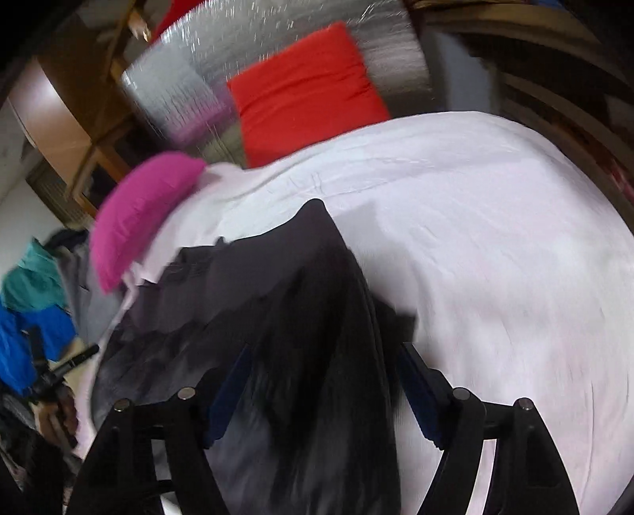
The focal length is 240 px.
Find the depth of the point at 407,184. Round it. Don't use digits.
twenty-eight centimetres
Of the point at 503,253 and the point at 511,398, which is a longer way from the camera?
the point at 503,253
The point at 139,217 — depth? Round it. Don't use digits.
thirty-nine centimetres
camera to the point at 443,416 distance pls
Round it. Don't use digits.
seven centimetres
